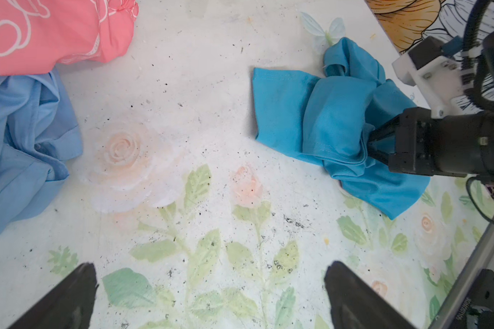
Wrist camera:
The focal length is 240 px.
What's the lateral misalignment of the cloth located at (318, 115) relative to the jaws? No need to be exact.
right by 14cm
How far ahead of the fingertips, along the approach axis, is the cloth located at (318, 115)? No need to be exact.
24cm
